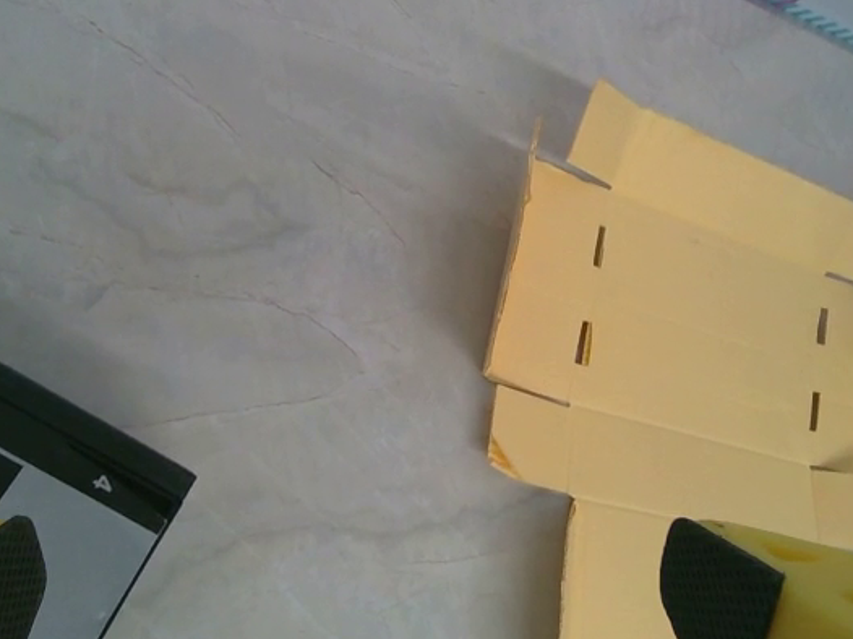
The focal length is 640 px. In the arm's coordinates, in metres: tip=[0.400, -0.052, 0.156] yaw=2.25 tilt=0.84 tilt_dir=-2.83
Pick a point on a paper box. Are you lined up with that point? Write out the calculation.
Paper box: at (681, 364)
Where the gripper would land, going straight down: (201, 535)
Offset right in the picture ≈ 0.225 m
Offset up in the picture ≈ 0.074 m
Picture right, in the arm's axes = (cos(yaw), sin(yaw)) = (cos(2.25), sin(2.25)) = (-0.628, 0.778)
Picture up, in the arm's axes = (-sin(yaw), cos(yaw)) = (-0.778, -0.628)
Move = offset right * picture right + offset up * picture up = 0.225 * (-0.628, 0.778) + 0.074 * (-0.778, -0.628) = (-0.199, 0.129) m
Target = tip + move = (0.400, -0.052) + (-0.199, 0.129) = (0.201, 0.077) m
Distance to move = sqrt((-0.199)^2 + 0.129^2) = 0.237 m
Lined up (within 0.02 m)? 0.237 >= 0.02, so no
